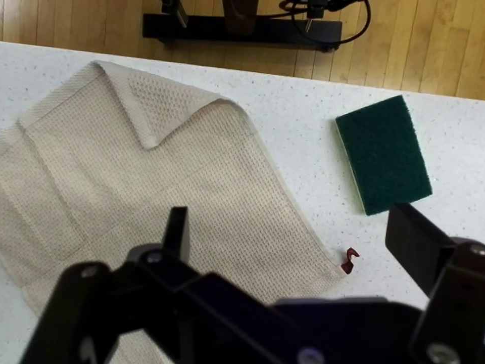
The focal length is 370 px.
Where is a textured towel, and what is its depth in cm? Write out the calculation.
Pixel: (133, 144)
Edge pixels: (29, 305), (258, 140)
Apparent size = √((258 − 29)² + (305 − 140)²) = 282 px
True size ≈ 33.1 cm
Depth = focal length × true size / apparent size = 370 × 33.1 / 282 = 43.4 cm
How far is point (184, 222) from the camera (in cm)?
14.2
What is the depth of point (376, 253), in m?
0.41
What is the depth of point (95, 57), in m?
0.40
